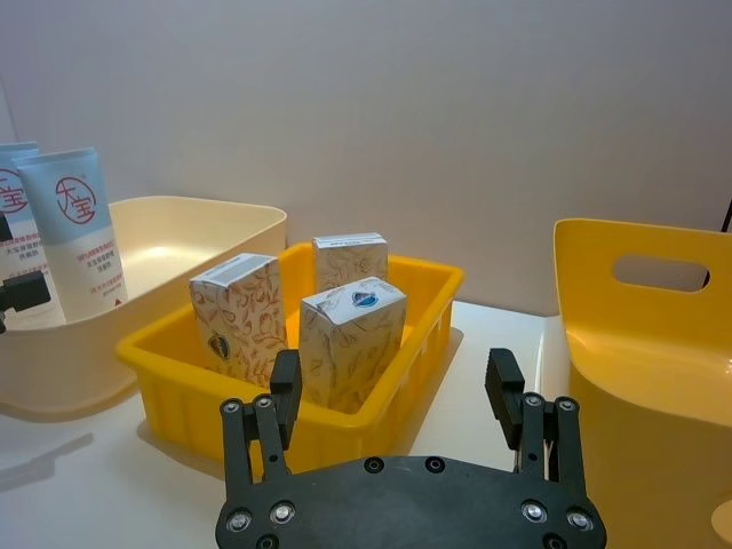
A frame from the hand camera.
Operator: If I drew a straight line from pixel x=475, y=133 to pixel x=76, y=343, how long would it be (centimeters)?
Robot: 39.3
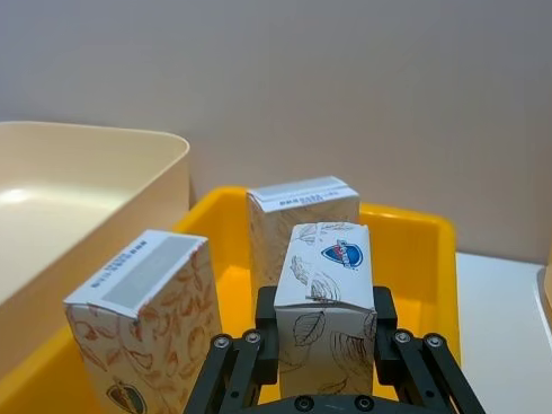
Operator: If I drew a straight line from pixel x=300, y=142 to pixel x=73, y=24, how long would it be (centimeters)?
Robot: 24.0
